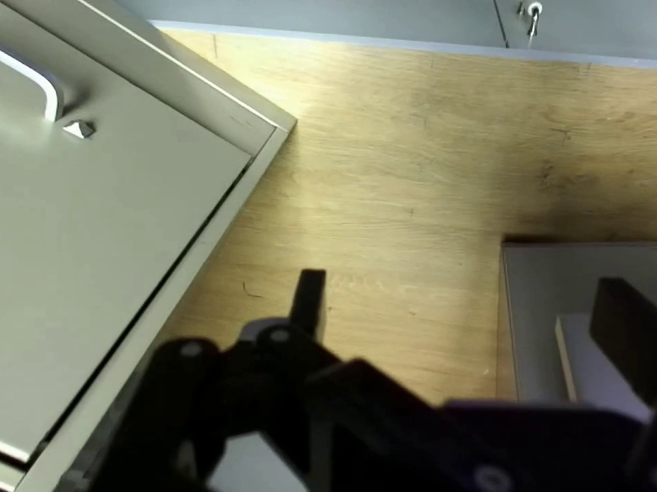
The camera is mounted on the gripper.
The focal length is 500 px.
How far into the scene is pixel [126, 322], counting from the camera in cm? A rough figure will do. 31 cm
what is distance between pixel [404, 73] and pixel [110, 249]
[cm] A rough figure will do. 26 cm
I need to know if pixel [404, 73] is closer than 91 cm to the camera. yes
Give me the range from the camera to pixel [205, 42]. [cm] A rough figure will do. 44 cm
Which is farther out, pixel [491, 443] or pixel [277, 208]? pixel [277, 208]
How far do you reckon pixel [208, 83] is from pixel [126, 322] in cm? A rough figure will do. 22 cm
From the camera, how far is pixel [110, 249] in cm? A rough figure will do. 33 cm
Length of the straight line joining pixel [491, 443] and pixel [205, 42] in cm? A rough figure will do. 43 cm
